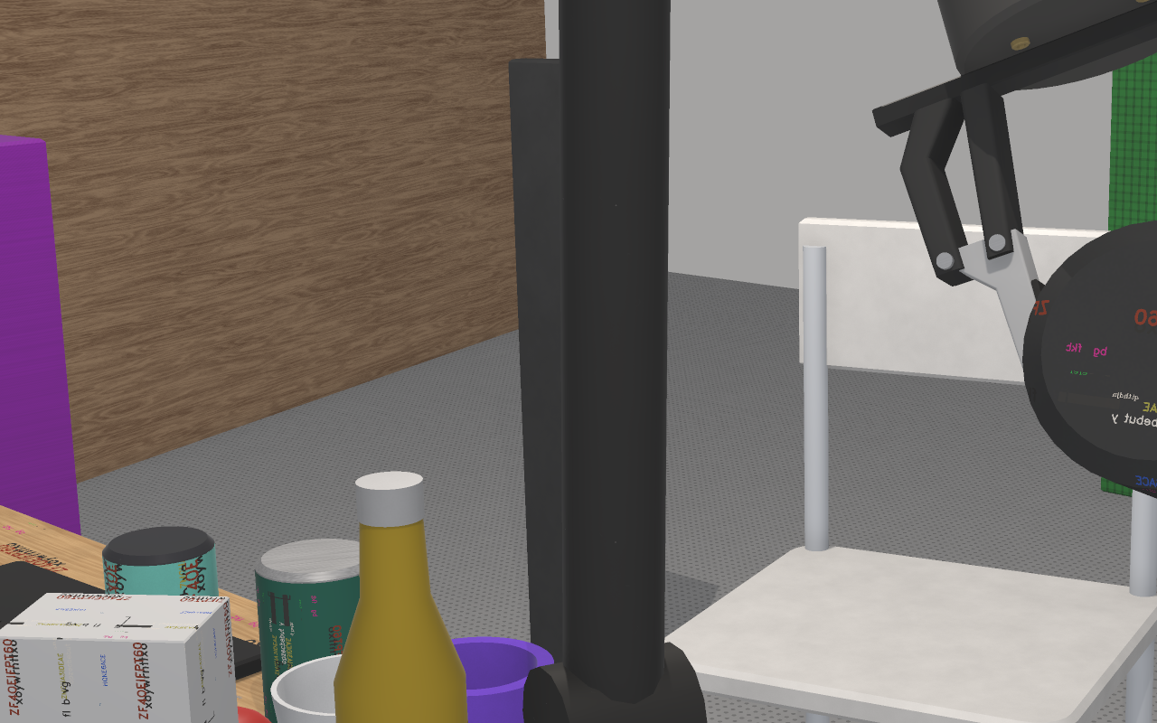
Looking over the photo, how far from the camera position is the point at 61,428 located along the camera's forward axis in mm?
2251

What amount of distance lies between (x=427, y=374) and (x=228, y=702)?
4472 mm

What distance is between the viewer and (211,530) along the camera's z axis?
13.035 ft

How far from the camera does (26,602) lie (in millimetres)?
1374

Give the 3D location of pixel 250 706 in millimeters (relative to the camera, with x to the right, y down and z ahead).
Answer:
(-206, 217, 1201)

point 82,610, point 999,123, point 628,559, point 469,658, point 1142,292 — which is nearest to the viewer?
point 1142,292

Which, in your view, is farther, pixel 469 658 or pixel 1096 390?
pixel 469 658

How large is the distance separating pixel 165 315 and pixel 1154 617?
3052mm

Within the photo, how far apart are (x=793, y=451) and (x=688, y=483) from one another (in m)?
0.352

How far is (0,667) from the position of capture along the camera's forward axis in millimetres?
870

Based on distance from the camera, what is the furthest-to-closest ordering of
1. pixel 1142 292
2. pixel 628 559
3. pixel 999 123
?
pixel 628 559 > pixel 999 123 > pixel 1142 292

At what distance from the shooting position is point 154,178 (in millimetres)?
4501

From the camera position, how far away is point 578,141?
31.03 inches

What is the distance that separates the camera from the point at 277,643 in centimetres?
112.1

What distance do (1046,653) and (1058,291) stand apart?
1.521 metres

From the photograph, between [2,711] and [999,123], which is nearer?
[999,123]

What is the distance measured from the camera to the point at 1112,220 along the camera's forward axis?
3.916 meters

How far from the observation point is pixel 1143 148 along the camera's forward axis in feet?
12.590

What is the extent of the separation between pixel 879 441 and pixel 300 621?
3.504m

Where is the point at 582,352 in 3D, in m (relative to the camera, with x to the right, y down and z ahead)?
(0.002, -0.004, 0.811)

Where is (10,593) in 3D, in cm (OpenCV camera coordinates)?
(-41.5, 16.9, 139.5)

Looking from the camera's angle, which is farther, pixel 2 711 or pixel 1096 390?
pixel 2 711

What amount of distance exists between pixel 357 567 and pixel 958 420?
3709 mm
